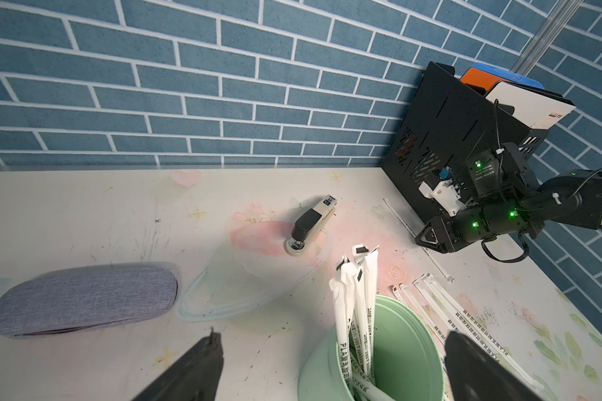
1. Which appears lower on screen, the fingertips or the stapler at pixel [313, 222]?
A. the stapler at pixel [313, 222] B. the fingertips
B. the fingertips
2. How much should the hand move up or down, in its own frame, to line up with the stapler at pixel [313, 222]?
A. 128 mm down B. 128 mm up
A. 128 mm down
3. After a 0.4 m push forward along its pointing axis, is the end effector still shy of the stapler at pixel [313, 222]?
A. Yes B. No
B. No
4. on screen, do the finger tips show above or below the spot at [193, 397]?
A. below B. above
B. above
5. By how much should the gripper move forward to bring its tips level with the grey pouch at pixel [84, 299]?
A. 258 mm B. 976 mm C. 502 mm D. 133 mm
D. 133 mm
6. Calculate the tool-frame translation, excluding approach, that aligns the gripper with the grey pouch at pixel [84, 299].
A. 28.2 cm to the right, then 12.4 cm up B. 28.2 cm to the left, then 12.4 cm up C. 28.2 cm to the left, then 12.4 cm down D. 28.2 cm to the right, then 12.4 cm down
C. 28.2 cm to the left, then 12.4 cm down
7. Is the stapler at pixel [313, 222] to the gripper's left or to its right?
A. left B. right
A. left
